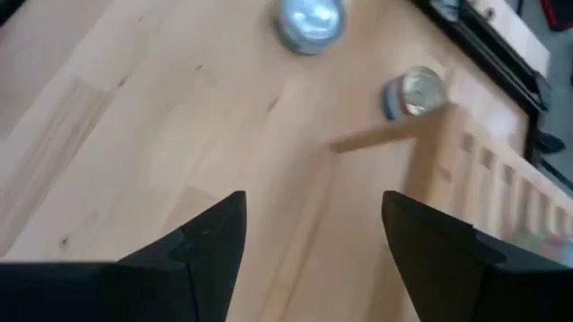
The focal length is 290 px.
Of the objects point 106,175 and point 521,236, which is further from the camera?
point 106,175

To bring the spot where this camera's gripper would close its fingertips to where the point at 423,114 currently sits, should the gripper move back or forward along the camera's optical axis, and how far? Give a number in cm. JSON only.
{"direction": "forward", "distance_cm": 12.4}

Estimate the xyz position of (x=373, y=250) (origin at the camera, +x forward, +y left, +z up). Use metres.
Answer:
(0.369, -0.112, -0.116)

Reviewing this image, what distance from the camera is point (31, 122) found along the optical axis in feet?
0.775

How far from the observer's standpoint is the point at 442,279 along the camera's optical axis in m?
0.072

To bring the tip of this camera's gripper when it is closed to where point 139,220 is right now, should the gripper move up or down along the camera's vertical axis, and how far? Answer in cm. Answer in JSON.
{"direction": "down", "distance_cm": 3.6}

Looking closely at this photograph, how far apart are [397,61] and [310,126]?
7.57 inches

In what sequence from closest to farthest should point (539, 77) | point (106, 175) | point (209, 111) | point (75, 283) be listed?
1. point (75, 283)
2. point (106, 175)
3. point (209, 111)
4. point (539, 77)

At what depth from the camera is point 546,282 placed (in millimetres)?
46

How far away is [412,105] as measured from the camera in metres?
0.370

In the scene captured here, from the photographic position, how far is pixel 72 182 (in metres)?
0.242

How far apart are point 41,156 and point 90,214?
0.197 ft

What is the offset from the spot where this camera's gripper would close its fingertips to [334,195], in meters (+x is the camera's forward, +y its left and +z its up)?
(0.244, -0.048, -0.024)

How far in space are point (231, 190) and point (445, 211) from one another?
0.195 metres

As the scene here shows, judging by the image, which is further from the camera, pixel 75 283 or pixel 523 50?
pixel 523 50

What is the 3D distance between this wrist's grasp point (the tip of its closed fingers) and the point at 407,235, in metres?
0.034

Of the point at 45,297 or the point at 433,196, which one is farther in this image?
the point at 433,196

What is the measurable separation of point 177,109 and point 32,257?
16.7 centimetres

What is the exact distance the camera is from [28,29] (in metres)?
0.243

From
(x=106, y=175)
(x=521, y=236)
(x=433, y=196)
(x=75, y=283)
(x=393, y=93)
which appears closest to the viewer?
(x=75, y=283)

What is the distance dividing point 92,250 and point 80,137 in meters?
0.098

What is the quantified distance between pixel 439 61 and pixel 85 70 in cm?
48.9

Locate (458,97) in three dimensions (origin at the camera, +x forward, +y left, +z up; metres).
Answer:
(0.483, -0.289, 0.105)

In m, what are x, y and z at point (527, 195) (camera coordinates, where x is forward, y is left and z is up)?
(0.238, -0.200, -0.029)

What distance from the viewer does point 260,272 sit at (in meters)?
0.302

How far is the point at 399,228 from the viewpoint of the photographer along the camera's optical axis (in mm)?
92

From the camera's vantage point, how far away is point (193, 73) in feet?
0.980
